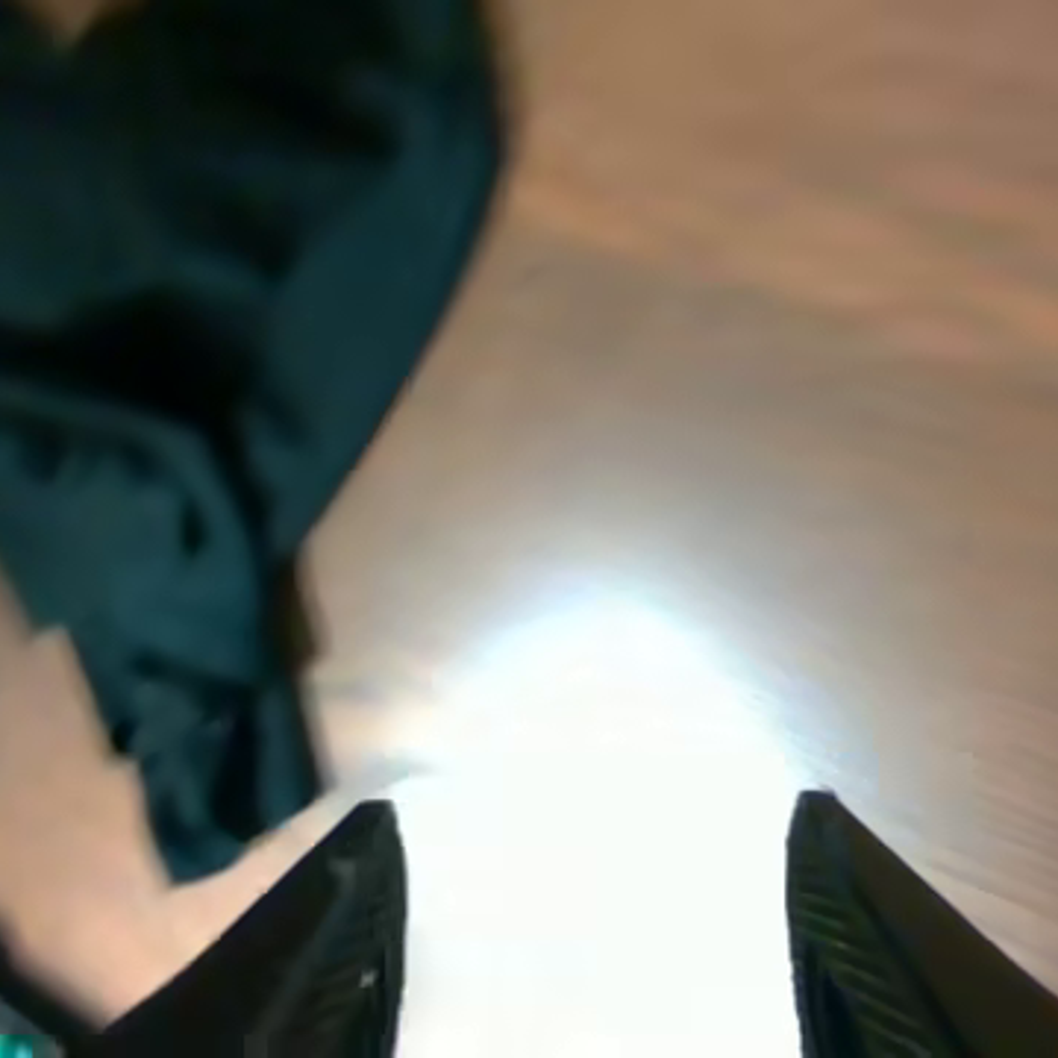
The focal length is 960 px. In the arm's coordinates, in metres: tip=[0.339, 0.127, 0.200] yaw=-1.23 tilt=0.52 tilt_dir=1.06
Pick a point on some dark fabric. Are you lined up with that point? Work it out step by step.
Dark fabric: pixel (57, 277)
Where the gripper would land: (834, 612)
Offset right in the picture ≈ -0.277 m
Offset up in the picture ≈ 0.113 m
Picture right, in the arm's axes = (cos(yaw), sin(yaw)) = (cos(-1.23), sin(-1.23)) = (0.334, -0.942)
Picture up, in the arm's axes = (-sin(yaw), cos(yaw)) = (0.942, 0.334)
Move = offset right × picture right + offset up × picture up = -0.277 × (0.334, -0.942) + 0.113 × (0.942, 0.334) = (0.014, 0.299) m
New position = tip + move = (0.339, 0.127) + (0.014, 0.299) = (0.353, 0.426) m
Length of the move = √(0.014² + 0.299²) = 0.299 m
Lined up (within 0.02 m)? 0.299 ≥ 0.02, so no
